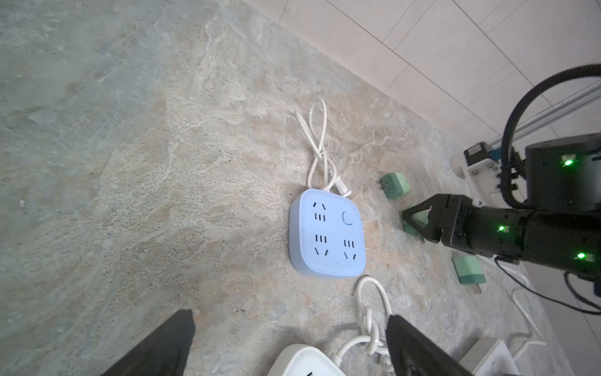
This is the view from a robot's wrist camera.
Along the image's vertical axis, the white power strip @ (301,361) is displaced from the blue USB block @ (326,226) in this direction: down.
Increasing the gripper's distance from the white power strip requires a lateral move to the left.
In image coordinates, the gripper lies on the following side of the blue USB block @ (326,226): left.
